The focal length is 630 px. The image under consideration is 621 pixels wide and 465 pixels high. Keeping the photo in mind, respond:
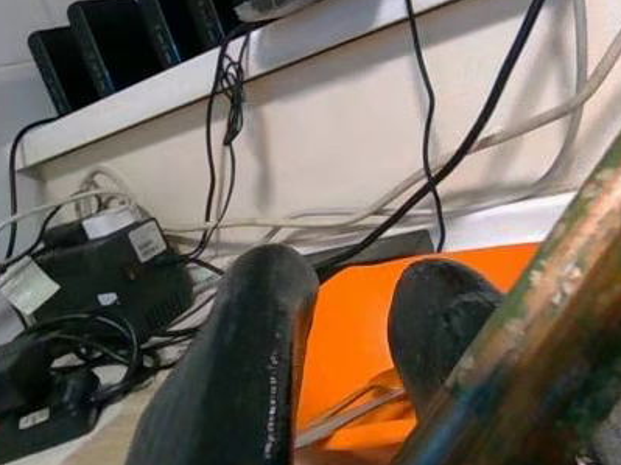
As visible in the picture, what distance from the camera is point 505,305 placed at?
68mm

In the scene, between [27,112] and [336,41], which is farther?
[27,112]

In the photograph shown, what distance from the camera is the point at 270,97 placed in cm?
56.3

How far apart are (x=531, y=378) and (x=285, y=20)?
470 mm

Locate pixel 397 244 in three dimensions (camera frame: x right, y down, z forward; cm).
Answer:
(7.0, 1.0, 50.6)

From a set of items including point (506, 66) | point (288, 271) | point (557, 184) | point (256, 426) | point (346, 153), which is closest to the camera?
point (256, 426)

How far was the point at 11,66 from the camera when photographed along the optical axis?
784 mm

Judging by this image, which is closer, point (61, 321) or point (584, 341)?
point (584, 341)

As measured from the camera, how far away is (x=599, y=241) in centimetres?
6.2

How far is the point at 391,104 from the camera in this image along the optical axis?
0.505m

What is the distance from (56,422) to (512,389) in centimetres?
46.3

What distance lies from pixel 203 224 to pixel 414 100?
26.0 cm

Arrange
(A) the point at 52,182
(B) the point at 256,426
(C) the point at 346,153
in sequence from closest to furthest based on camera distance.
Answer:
(B) the point at 256,426 < (C) the point at 346,153 < (A) the point at 52,182

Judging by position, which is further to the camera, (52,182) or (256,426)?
(52,182)

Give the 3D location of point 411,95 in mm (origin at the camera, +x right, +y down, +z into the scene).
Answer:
(80, -109, 493)

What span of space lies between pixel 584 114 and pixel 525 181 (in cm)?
6.7

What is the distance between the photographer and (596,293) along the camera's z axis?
6.1cm

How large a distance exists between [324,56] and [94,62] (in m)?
0.294

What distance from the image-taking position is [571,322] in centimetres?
6.2

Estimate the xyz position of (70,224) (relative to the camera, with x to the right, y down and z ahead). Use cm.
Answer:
(-24.9, -0.8, 64.5)

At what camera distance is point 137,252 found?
0.610 metres

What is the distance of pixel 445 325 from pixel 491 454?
1.9cm

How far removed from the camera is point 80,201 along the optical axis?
0.704m
